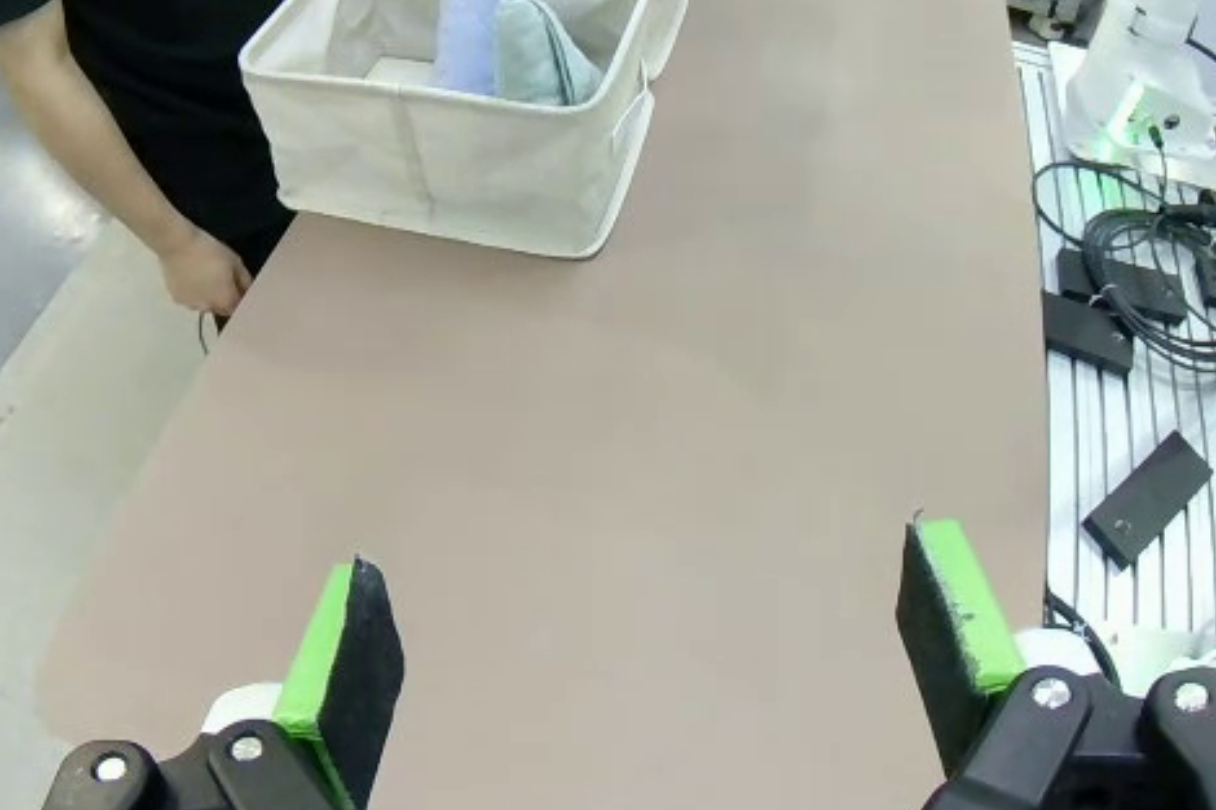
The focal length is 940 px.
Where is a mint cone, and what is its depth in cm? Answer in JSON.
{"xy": [544, 55], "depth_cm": 59.9}
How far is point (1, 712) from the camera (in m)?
1.28
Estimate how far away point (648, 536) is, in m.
0.56
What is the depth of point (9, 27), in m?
0.69
